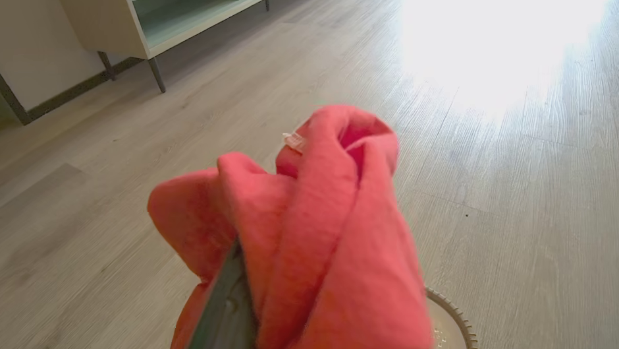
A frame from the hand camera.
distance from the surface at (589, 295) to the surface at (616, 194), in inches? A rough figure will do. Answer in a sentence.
distance from the surface at (589, 295) to the surface at (616, 194) is roughly 11in
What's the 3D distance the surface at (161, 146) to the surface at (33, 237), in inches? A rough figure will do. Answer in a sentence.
Taking depth into account, the surface at (161, 146) and the surface at (33, 237) are 15in apart.
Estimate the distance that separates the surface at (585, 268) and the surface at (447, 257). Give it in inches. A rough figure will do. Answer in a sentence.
The straight-line distance between the surface at (585, 268) and the surface at (447, 257) is 9in.
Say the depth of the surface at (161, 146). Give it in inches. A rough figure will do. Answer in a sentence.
The surface at (161, 146) is at a depth of 36in.
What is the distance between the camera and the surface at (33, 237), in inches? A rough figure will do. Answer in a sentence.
The camera is separated from the surface at (33, 237) by 28in.
